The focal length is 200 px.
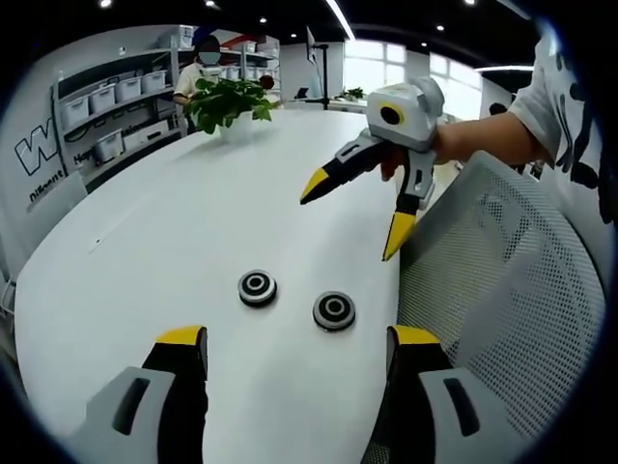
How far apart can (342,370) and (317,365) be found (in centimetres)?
2.4

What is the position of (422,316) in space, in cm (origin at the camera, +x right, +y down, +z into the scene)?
(13.9, 9.6, 20.0)

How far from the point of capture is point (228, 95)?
575 mm

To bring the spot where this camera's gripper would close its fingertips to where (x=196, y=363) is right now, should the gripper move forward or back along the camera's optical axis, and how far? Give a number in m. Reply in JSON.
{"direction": "back", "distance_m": 0.048}

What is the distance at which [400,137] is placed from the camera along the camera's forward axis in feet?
0.615

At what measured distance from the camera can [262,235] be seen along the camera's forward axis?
0.306m

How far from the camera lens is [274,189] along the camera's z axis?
41.3cm

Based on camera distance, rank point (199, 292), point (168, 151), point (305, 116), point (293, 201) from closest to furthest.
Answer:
point (199, 292), point (293, 201), point (168, 151), point (305, 116)

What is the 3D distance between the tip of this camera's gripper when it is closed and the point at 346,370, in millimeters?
89

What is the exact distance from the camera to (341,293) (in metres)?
0.208

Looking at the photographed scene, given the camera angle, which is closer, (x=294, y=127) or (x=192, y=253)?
(x=192, y=253)

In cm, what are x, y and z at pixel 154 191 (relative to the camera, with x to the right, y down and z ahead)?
(-41.6, -12.1, 44.6)

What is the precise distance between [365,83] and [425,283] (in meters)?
5.474

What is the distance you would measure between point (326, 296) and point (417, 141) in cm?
18.9

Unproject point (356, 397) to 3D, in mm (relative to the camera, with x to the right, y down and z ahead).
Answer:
(47, 147, 138)

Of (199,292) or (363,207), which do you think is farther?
(363,207)

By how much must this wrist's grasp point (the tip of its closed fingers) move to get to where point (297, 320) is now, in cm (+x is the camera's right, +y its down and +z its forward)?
(-1.1, 3.1, 8.7)

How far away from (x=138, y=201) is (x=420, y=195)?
0.616 m

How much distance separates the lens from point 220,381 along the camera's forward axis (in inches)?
5.74

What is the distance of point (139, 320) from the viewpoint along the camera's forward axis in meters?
0.180

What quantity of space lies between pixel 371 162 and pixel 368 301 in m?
0.165

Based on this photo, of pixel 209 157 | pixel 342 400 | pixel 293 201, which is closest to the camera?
pixel 342 400

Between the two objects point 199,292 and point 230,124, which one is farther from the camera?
point 230,124

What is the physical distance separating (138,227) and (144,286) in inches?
7.14

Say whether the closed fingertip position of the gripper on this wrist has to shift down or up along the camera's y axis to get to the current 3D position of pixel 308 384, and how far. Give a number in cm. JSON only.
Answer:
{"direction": "down", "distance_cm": 7.7}

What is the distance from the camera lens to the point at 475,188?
183 mm

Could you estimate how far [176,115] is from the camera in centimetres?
202.0
